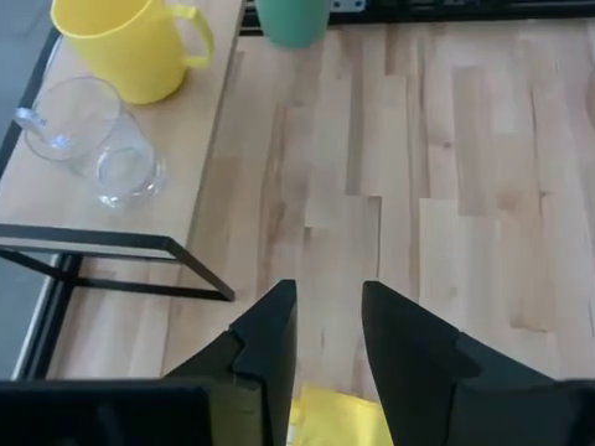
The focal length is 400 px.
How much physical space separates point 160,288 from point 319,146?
261 millimetres

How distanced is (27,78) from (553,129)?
2.257 m

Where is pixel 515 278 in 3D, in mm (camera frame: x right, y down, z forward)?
(231, 59, 426)

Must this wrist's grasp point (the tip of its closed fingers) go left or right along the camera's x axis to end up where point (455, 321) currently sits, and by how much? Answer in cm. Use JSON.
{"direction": "right", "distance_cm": 15.5}

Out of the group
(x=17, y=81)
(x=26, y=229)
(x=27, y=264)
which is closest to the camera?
(x=26, y=229)

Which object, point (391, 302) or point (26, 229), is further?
point (26, 229)

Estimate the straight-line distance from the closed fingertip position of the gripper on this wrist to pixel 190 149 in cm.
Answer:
28.5

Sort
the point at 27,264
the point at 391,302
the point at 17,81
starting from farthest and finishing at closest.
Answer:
the point at 17,81
the point at 27,264
the point at 391,302

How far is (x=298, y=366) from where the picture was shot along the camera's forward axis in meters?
0.419

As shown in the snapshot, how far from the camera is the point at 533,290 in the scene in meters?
0.419

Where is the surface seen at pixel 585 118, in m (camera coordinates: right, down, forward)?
(0.349, -0.127, 0.486)

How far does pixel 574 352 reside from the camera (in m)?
0.392

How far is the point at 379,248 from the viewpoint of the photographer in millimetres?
456

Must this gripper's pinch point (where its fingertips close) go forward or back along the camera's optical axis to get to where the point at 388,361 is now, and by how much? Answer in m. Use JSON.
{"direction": "back", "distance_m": 0.026}

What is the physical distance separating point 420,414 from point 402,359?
1.0cm

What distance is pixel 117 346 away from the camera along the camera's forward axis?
1.481 ft

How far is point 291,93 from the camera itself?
1.810ft

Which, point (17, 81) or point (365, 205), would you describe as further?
point (17, 81)

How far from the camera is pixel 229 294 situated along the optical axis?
43.8 centimetres

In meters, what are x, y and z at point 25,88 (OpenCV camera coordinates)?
(-1.314, -0.649, 1.910)

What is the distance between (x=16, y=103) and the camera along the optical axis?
6.150 ft

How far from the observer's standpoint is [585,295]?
1.346 ft

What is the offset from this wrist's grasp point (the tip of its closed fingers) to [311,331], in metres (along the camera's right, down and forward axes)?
(0.006, 0.097, 0.321)

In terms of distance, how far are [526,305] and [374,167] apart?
223 mm

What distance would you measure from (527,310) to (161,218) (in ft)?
1.218

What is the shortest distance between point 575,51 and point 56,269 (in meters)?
0.706

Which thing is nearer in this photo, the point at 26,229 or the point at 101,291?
the point at 26,229
